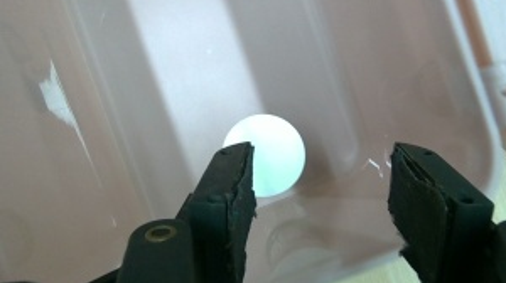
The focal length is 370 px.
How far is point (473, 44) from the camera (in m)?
0.115
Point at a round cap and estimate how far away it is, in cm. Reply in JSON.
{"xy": [270, 152], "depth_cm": 17.3}
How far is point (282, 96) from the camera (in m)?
0.230
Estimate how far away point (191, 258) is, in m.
0.062
